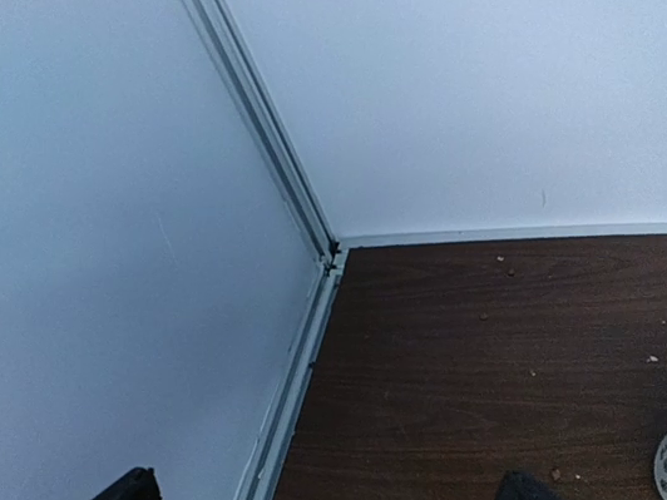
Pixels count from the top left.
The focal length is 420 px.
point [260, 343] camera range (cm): 44.3
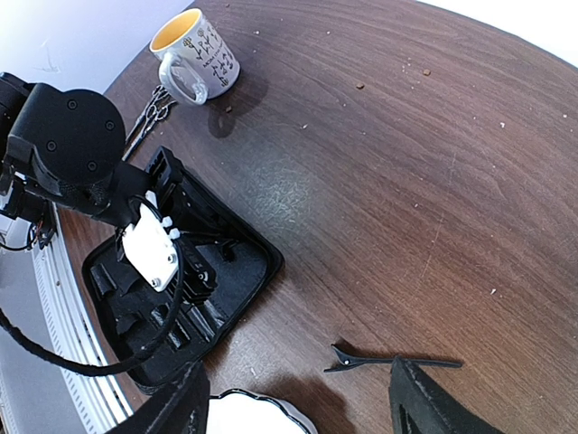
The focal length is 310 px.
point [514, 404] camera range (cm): 17.6
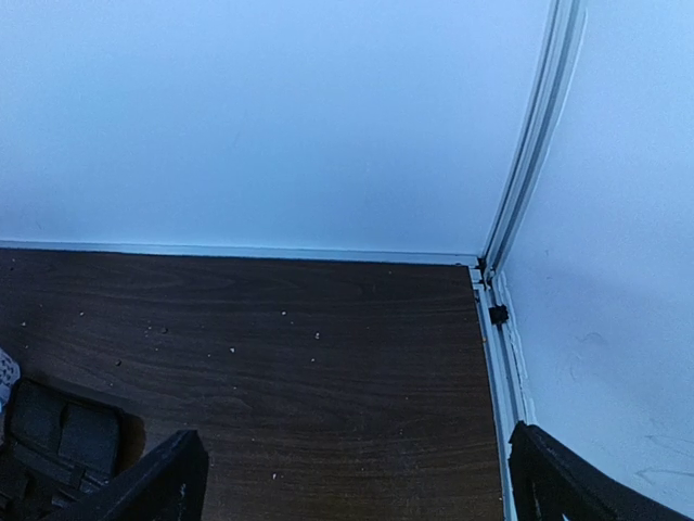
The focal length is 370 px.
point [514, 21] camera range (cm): 32.2
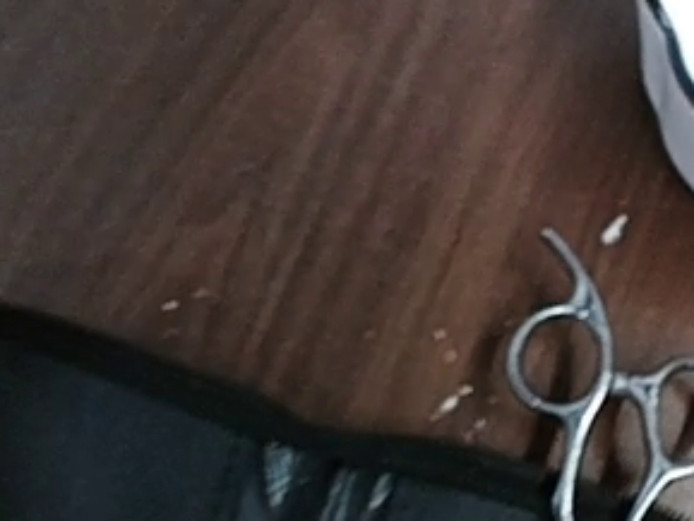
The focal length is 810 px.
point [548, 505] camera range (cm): 16.5
